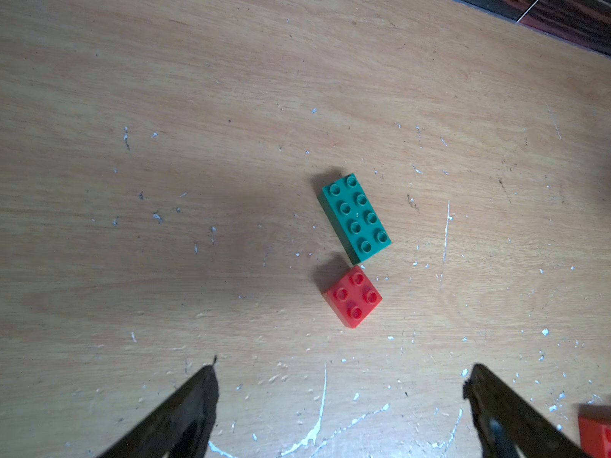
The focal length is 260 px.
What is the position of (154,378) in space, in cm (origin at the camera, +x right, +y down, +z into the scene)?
(-9.5, 8.9, 17.5)

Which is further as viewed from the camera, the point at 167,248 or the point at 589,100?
the point at 589,100

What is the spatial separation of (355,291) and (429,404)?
108 millimetres

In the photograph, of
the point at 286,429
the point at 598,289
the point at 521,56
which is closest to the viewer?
the point at 286,429

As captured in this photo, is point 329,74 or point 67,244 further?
point 329,74

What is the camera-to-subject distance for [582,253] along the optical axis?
0.261 metres

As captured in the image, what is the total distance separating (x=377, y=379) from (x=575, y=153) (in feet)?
1.241

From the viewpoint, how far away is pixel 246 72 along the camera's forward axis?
24.0 cm

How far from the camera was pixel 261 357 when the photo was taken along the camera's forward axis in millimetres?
187

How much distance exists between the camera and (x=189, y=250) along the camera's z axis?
196mm

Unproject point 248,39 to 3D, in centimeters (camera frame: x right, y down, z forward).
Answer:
(-5.1, -16.5, 24.8)

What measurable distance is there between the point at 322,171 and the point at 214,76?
0.120 m

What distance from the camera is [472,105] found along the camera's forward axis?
28.3 cm

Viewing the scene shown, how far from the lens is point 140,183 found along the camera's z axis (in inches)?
7.94

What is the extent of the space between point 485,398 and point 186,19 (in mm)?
322

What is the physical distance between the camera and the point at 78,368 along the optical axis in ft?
0.561

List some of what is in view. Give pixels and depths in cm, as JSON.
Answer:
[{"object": "teal brick", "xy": [356, 217], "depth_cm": 20.5}]

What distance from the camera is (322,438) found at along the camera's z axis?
7.10 inches
